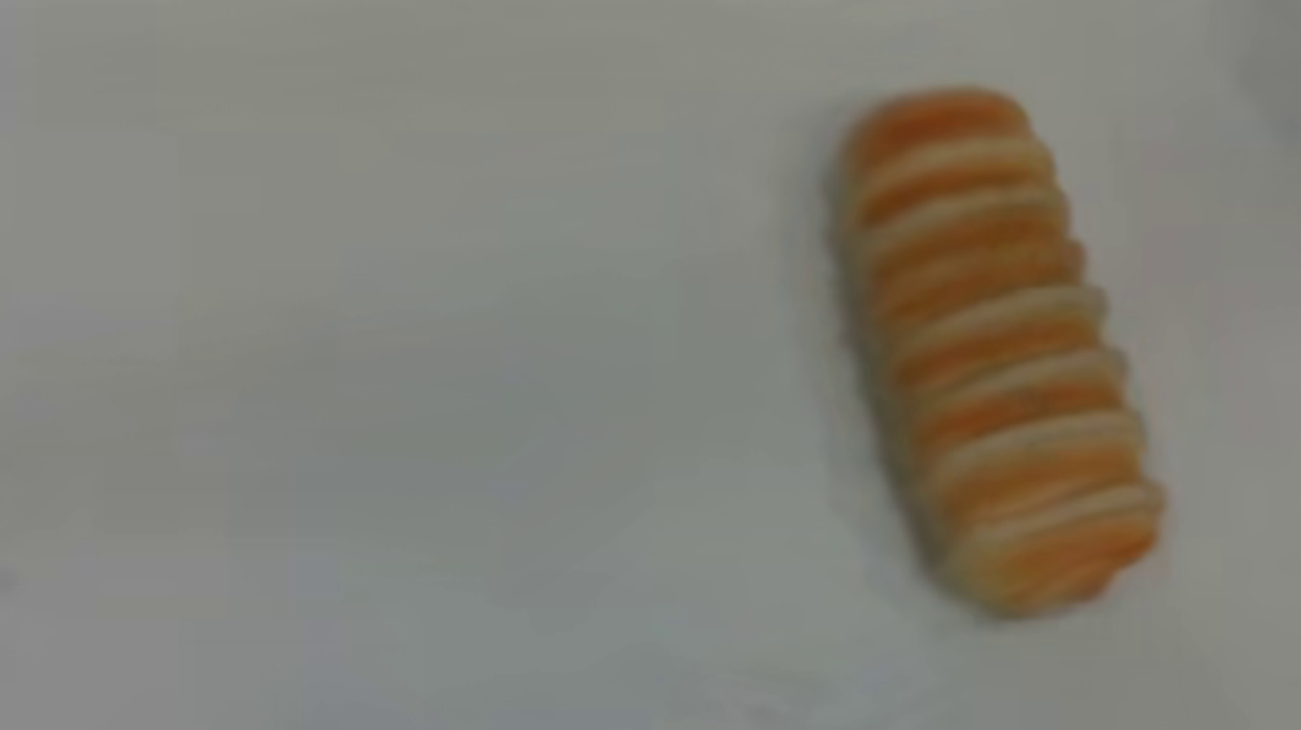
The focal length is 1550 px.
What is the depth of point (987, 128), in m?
0.361
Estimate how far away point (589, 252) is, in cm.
40.3
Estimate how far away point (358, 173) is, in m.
0.401
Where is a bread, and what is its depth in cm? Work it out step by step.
Position in the image: (1010, 419)
Opposite edges: (923, 95), (1064, 603)
Span in pixels = sqrt((1064 - 923)^2 + (603 - 95)^2) = 527 px
True span: about 12.2 cm
Depth = focal length * true span / span in pixels = 1550 * 12.2 / 527 = 35.9 cm
